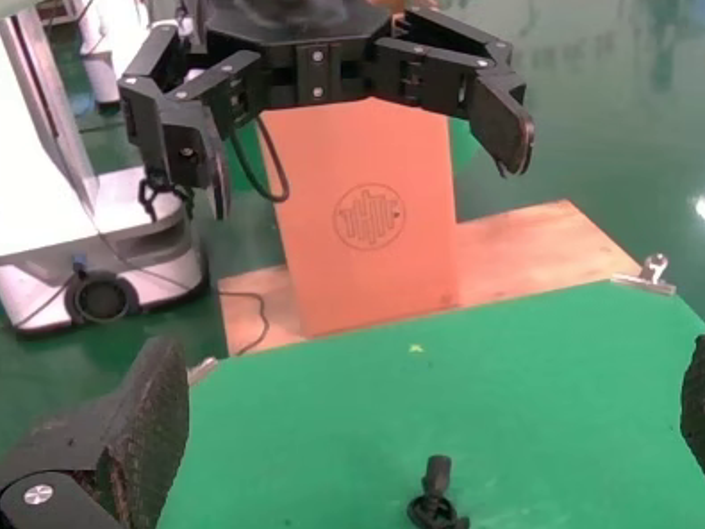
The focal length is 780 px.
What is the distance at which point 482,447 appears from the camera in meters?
0.690

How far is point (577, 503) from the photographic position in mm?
625

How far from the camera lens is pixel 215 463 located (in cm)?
69.2

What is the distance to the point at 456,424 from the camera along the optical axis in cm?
72.1

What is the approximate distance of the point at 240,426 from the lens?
0.734 meters

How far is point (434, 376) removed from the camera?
30.89 inches

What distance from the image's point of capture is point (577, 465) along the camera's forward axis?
664 millimetres

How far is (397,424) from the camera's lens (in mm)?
726

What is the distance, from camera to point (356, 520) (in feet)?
2.050
